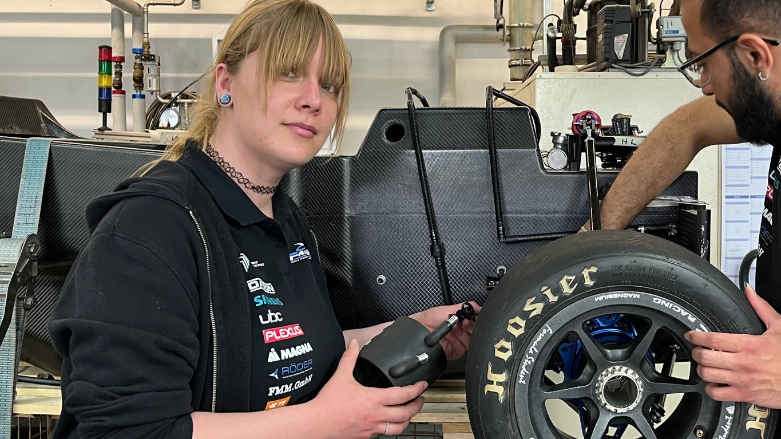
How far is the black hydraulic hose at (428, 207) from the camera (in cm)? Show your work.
Edges: (419, 92), (445, 302)
Real span ~ 38.2 cm
Span in pixels = sqrt((445 - 419)**2 + (302 - 92)**2) = 212 px
Focal length ~ 750 px
Distance = focal length * real span / span in pixels = 750 * 38.2 / 212 = 135.1 cm
